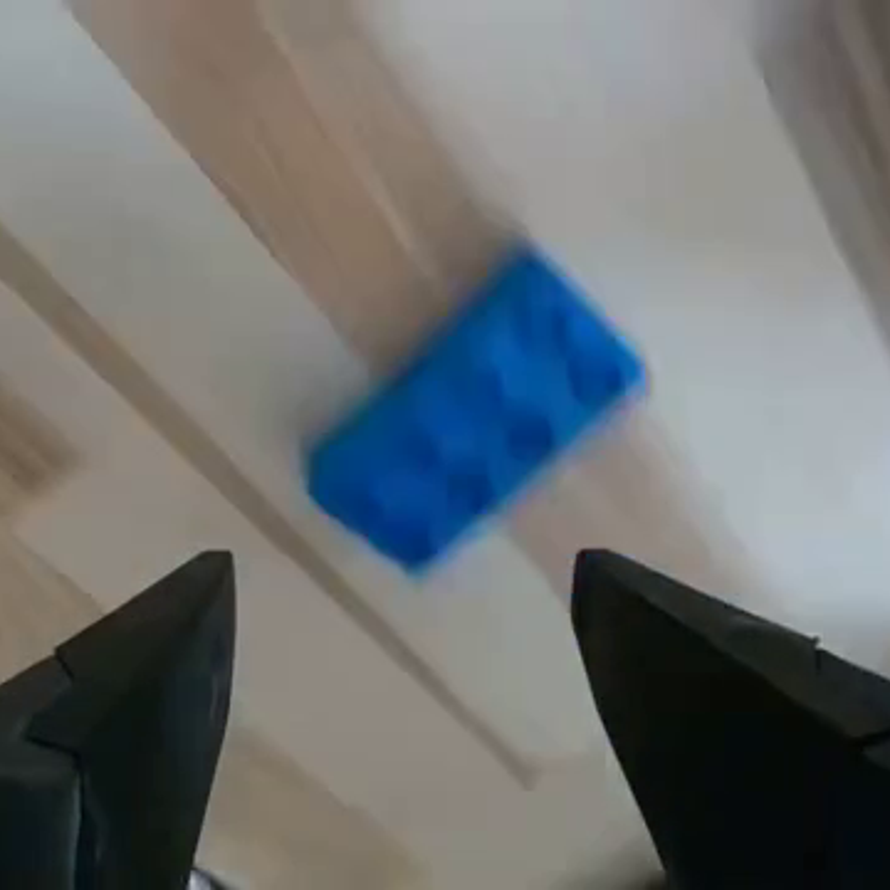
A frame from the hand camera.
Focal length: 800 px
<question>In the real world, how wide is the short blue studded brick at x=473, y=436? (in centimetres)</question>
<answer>Close to 4cm.</answer>
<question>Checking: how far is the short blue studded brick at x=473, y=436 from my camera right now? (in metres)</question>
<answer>Roughly 0.16m.</answer>
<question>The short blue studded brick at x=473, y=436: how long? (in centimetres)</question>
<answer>I make the short blue studded brick at x=473, y=436 about 7cm.</answer>
